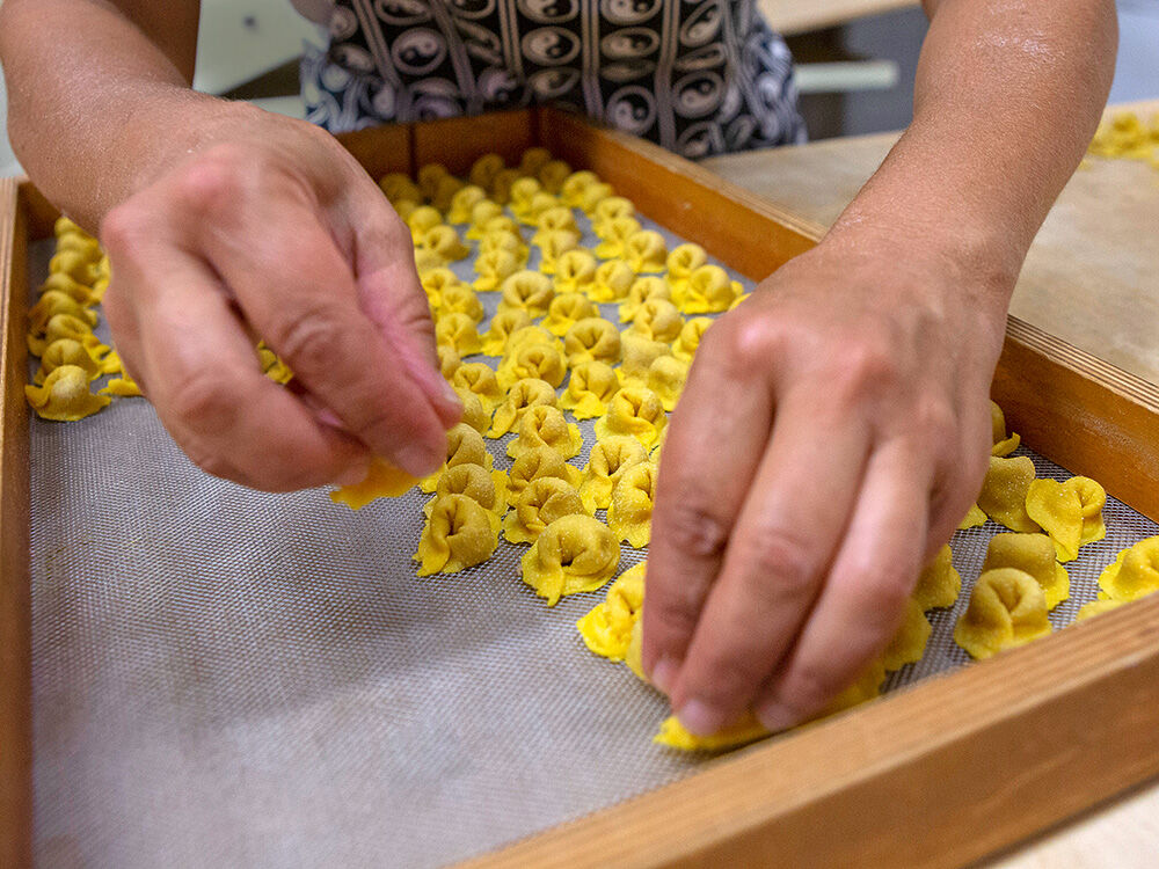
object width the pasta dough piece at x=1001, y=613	1 inch.
